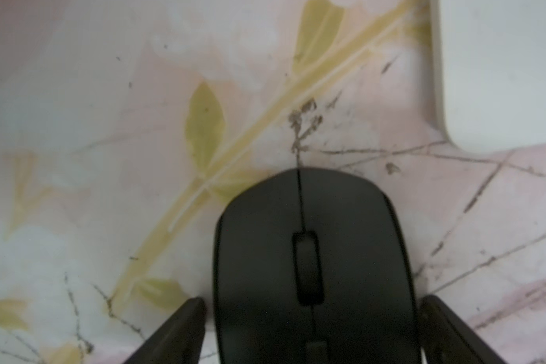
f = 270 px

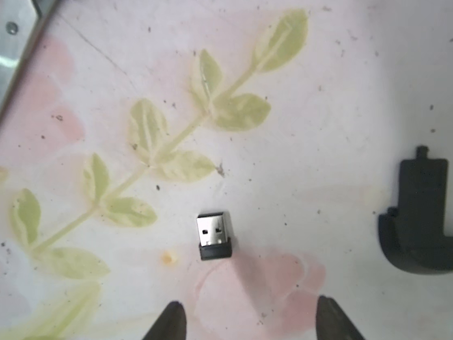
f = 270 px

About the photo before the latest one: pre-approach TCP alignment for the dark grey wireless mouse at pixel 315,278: 0.1 centimeters right and 2.1 centimeters up
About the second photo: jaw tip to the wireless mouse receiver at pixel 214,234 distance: 3.8 centimeters
